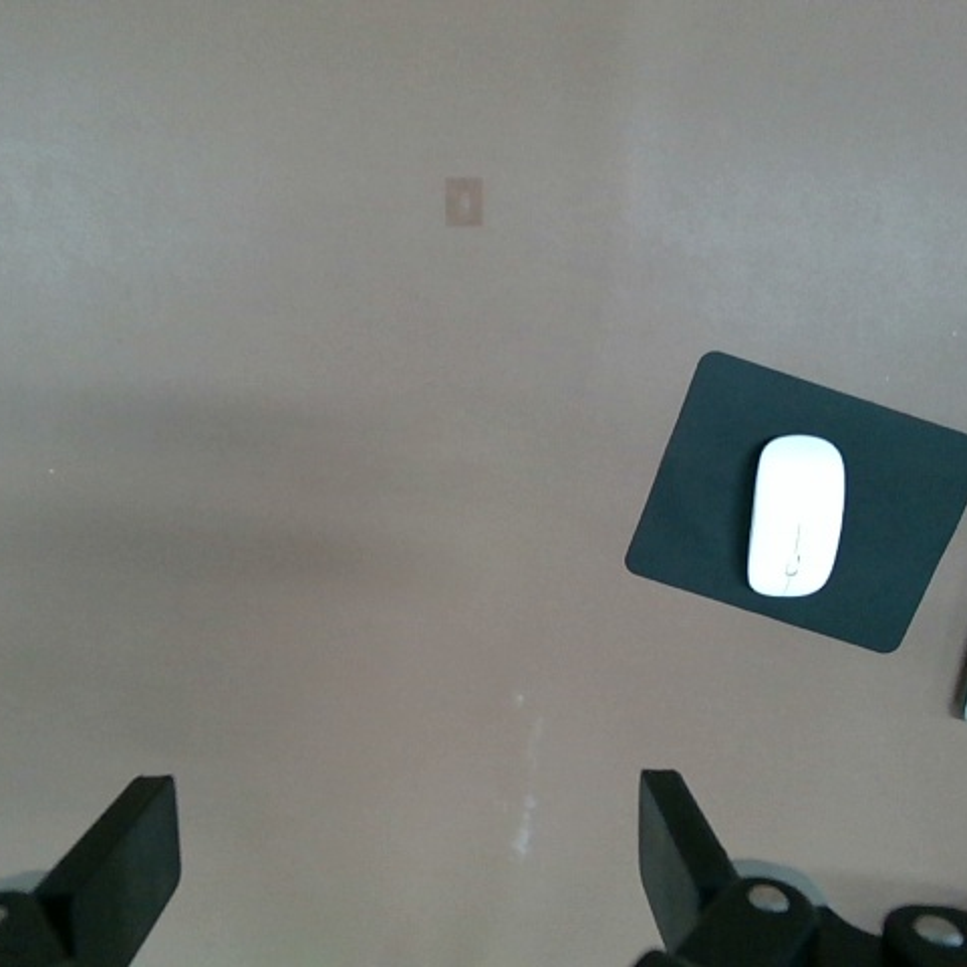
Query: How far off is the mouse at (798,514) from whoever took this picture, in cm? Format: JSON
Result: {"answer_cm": 51.0}
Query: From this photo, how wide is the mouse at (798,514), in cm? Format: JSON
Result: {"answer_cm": 5.8}
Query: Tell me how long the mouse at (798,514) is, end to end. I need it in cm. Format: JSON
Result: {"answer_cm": 11.1}
